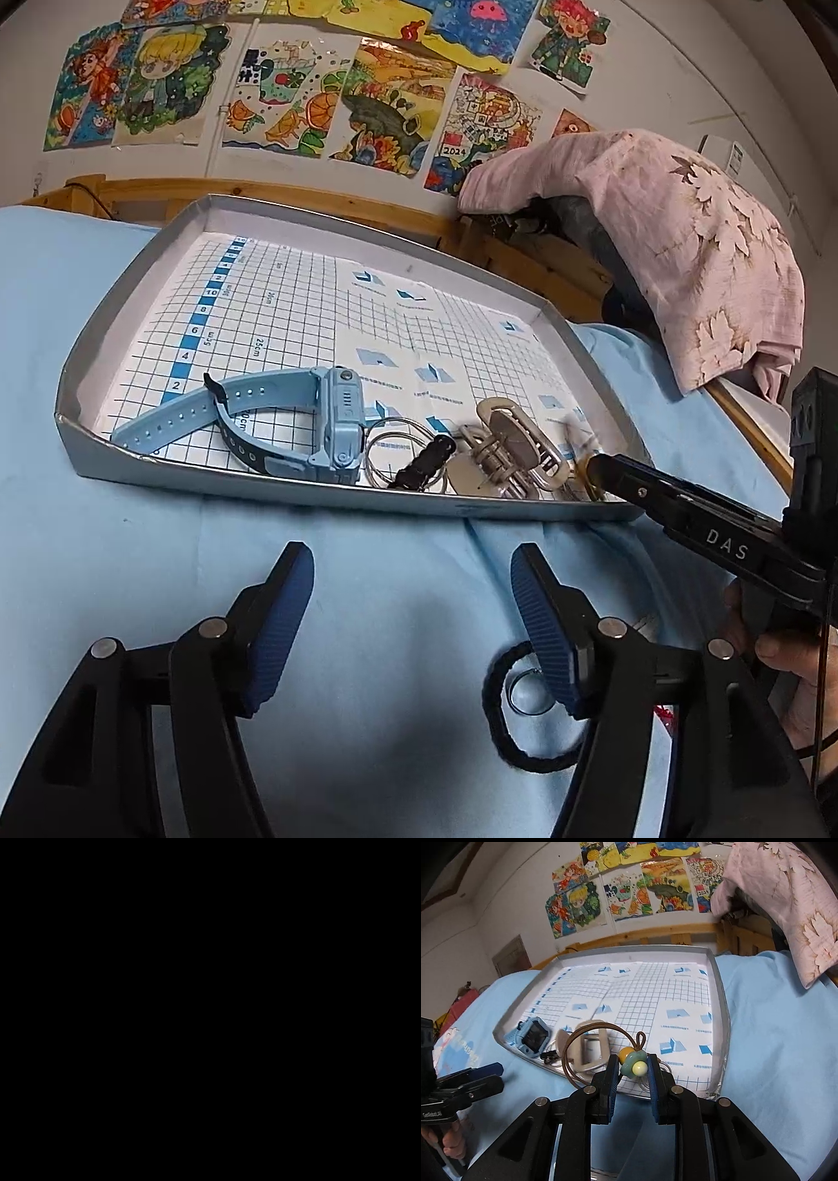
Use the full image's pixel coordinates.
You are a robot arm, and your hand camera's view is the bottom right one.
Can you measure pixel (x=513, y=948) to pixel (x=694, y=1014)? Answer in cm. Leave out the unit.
192.6
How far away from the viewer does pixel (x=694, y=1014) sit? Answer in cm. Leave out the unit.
18.2
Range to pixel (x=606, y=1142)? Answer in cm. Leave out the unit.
9.8
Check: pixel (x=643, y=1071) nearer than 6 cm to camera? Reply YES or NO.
NO.
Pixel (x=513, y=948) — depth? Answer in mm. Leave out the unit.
1297
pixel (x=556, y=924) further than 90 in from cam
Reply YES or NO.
NO.
